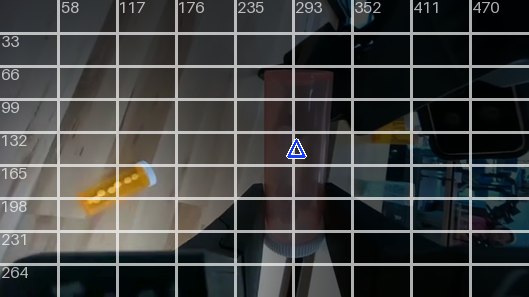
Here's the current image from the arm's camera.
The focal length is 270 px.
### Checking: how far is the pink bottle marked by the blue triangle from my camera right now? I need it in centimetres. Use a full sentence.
Relative to the camera, the pink bottle marked by the blue triangle sits at a depth of 9.5 cm.

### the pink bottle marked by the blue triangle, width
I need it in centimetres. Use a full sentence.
Edge to edge, the pink bottle marked by the blue triangle spans 2.3 cm.

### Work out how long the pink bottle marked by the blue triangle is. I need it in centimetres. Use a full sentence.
From one end to the other, the pink bottle marked by the blue triangle is roughly 6.6 cm.

